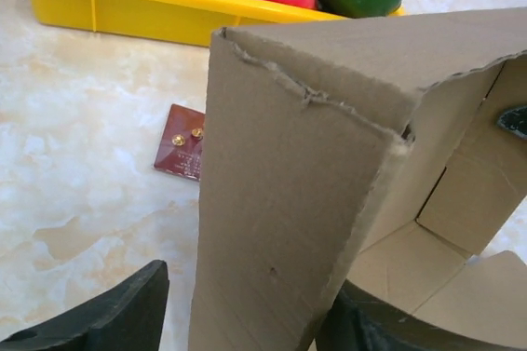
**One person says the green fruit seen at (345, 10) is left of the small dark red card seen at (180, 148) in the camera view; another says right. Which word did the correct person use: left or right?**
Right.

**Suppose each object is pasted where the other one was. Is the small dark red card seen at (180, 148) now to the right or left of the green fruit seen at (345, 10)?**
Right.

**If you index the photo as a matrix with rows counted from the top, does the green fruit seen at (345, 10) sit in an earlier row than the small dark red card seen at (180, 148)?**
Yes.

